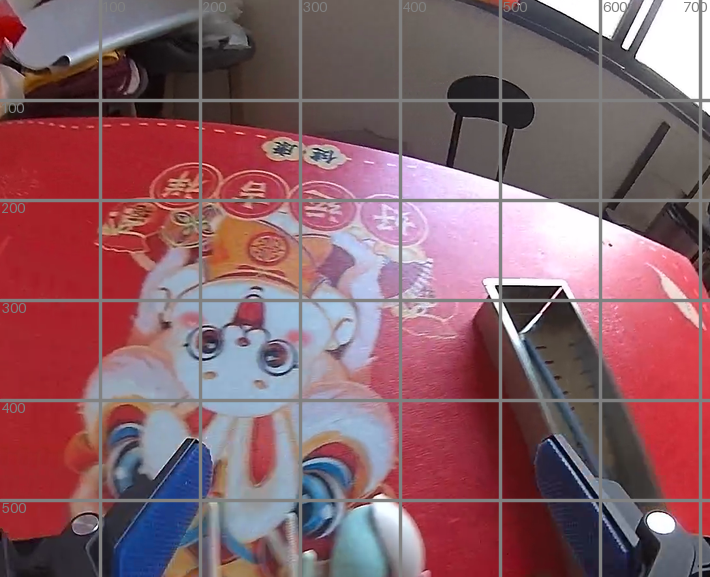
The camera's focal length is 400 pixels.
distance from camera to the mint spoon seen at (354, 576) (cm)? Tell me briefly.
It's roughly 17.3 cm from the lens.
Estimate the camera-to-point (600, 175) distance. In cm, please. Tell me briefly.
The depth is 124.0 cm.
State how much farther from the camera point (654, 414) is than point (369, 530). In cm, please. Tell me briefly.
12.4 cm.
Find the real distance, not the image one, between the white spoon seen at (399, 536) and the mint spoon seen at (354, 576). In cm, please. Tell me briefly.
That's roughly 3.4 cm.
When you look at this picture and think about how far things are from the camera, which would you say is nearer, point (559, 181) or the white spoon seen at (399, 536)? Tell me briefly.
Looks like the white spoon seen at (399, 536).
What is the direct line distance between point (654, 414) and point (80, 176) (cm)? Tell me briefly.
Around 67.1 cm, point to point.
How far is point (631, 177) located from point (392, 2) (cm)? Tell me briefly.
Just about 104.4 cm.
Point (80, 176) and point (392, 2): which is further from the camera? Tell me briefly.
Point (392, 2) is deeper.
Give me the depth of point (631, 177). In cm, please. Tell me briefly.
Around 121.3 cm.
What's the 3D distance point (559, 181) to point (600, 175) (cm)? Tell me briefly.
16.8 cm or so.
